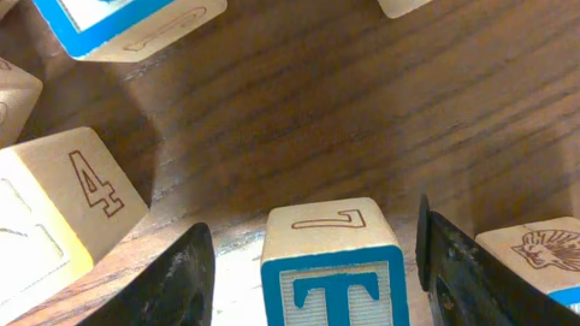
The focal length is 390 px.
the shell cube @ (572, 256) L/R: right
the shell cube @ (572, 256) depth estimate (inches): 3.6
